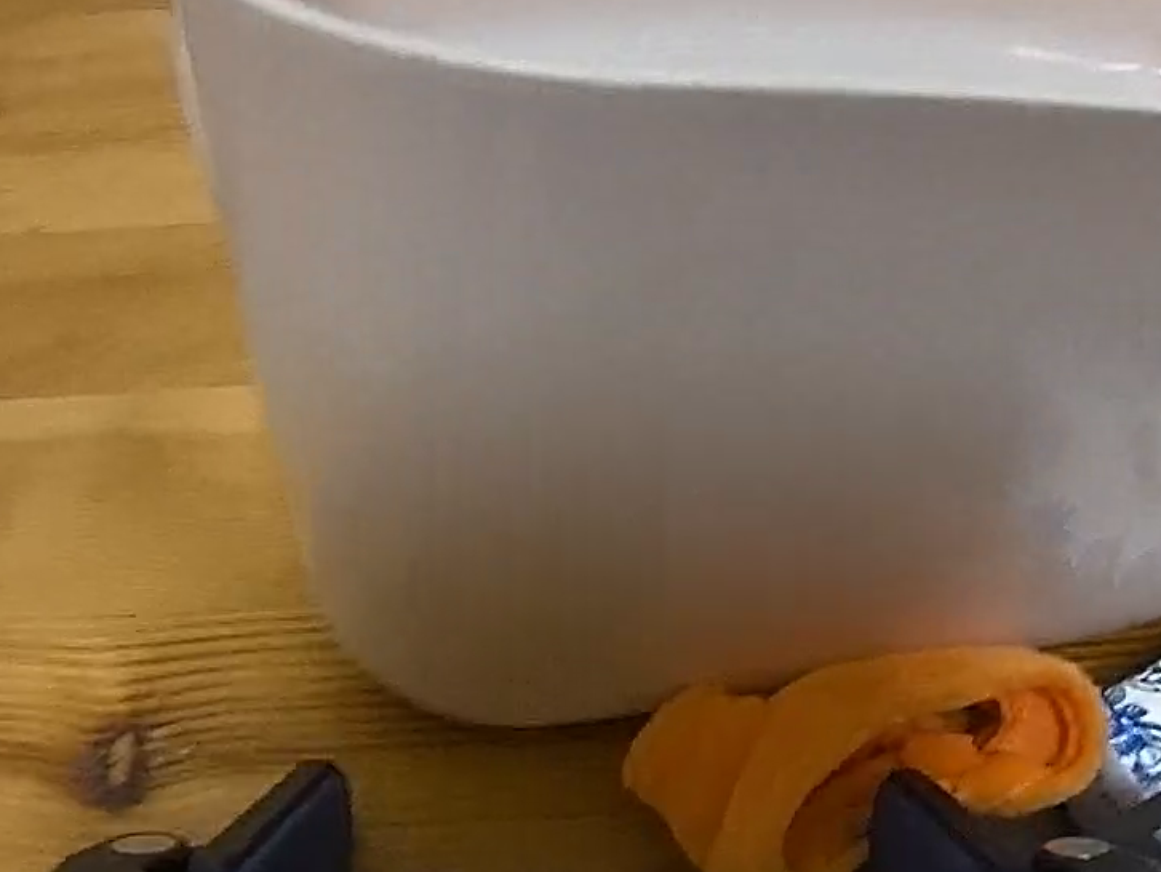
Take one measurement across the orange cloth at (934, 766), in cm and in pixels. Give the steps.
True size ≈ 6.2 cm
Edge pixels: (654, 814), (1105, 737)
Size in pixels = √((1105 - 654)² + (814 - 737)²) = 458 px
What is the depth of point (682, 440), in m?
0.111
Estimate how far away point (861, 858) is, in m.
0.153
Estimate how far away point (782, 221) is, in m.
0.088
